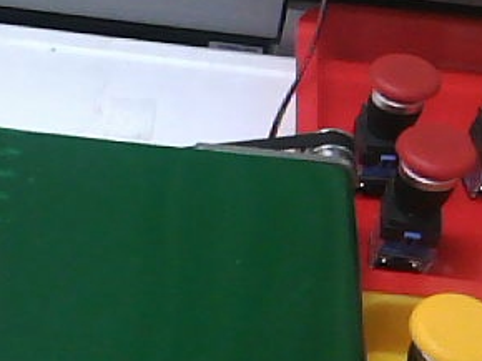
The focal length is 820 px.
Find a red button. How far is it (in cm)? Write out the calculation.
Location: (401, 77)
Edges: (371, 79), (439, 79)
Size in the image = 439 - 371 = 68 px
Actual size ≈ 3.5 cm
Depth = focal length · actual size / size in the image = 820 · 3.5 / 68 = 42.2 cm
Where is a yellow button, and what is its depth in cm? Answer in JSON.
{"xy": [457, 331], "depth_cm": 31.7}
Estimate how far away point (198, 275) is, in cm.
34.2
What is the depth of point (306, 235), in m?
0.36
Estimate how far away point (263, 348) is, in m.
0.32
